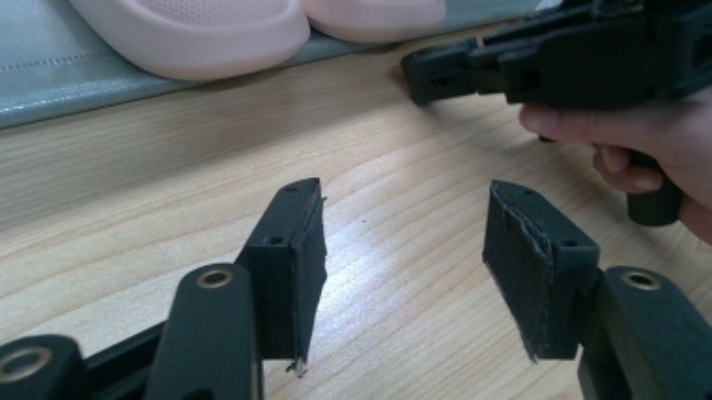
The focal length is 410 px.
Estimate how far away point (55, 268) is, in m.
0.132
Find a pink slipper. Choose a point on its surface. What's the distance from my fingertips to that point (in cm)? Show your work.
Where the fingertips would meet: pixel (397, 201), depth ~ 10.8 cm
Pink slipper: pixel (193, 36), depth ~ 15.4 cm
Ahead = object depth - fingertip depth = 15.4 - 10.8 = 4.6 cm
Right of the fingertips ~ -7.6 cm
Down from the fingertips ~ -6.5 cm
Total distance = sqrt(ahead**2 + right**2 + down**2) = sqrt(4.6**2 + (-7.6)**2 + (-6.5)**2) = 11.0 cm
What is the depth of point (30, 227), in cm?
13.6
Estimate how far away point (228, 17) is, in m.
0.162
